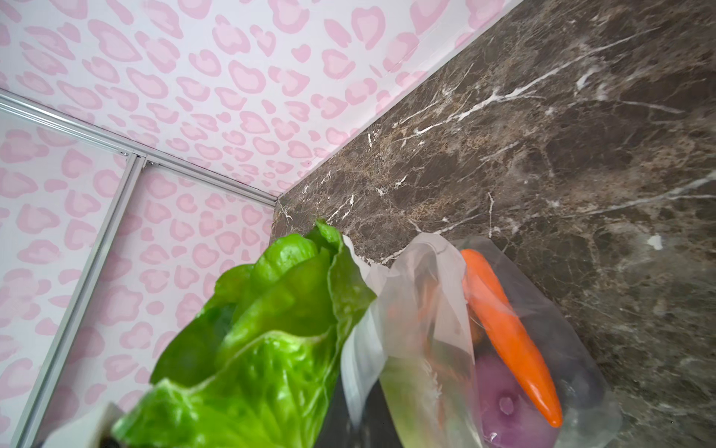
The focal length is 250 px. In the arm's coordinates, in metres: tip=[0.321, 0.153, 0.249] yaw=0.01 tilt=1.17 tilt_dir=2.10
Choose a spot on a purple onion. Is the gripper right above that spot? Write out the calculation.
Purple onion: pixel (515, 426)
Going straight down, the gripper lands at: (515, 361)
Gap right in the image ≈ -0.014 m
Gap up in the image ≈ -0.042 m
Image right, in the arm's axes = (cos(yaw), sin(yaw)) = (cos(0.01), sin(0.01)) = (1.000, 0.010)
Image up, in the arm's axes = (-sin(yaw), cos(yaw)) = (-0.010, 1.000)
Move = gap right × image right + gap up × image up = -0.014 × (1.000, 0.010) + (-0.042) × (-0.010, 1.000) = (-0.014, -0.042) m
Goal = tip + move = (0.321, 0.153) + (-0.014, -0.042) = (0.307, 0.111) m
Length of the move = √((-0.014)² + (-0.042)²) = 0.044 m
Lined up (within 0.02 m)? 0.044 ≥ 0.02, so no
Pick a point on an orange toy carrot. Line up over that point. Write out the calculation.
Orange toy carrot: pixel (513, 344)
Going straight down, the gripper lands at: (515, 361)
Gap right in the image ≈ 0.000 m
Gap up in the image ≈ 0.011 m
Image right, in the arm's axes = (cos(yaw), sin(yaw)) = (cos(0.01), sin(0.01)) = (1.000, 0.010)
Image up, in the arm's axes = (-sin(yaw), cos(yaw)) = (-0.010, 1.000)
Move = gap right × image right + gap up × image up = 0.000 × (1.000, 0.010) + 0.011 × (-0.010, 1.000) = (0.000, 0.011) m
Goal = tip + move = (0.321, 0.153) + (0.000, 0.011) = (0.321, 0.164) m
Length of the move = √(0.000² + 0.011²) = 0.011 m
Already lined up (within 0.02 m)? 0.011 < 0.02, so yes
